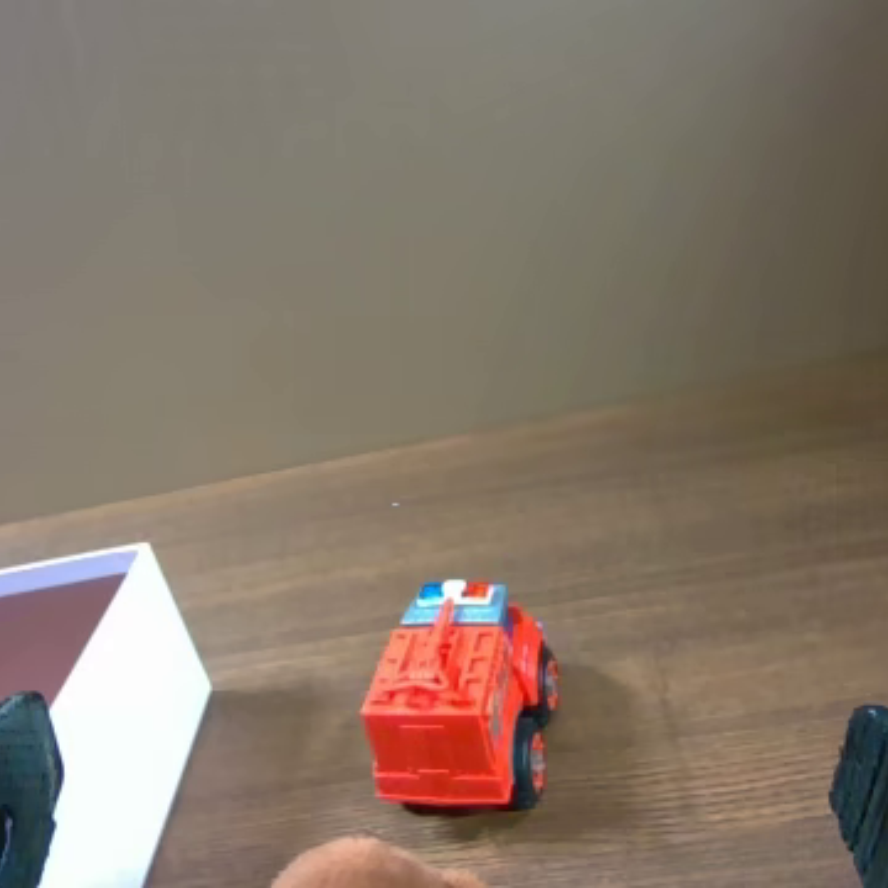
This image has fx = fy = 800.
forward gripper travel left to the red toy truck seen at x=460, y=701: 14.3 centimetres
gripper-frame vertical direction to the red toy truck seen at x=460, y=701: down
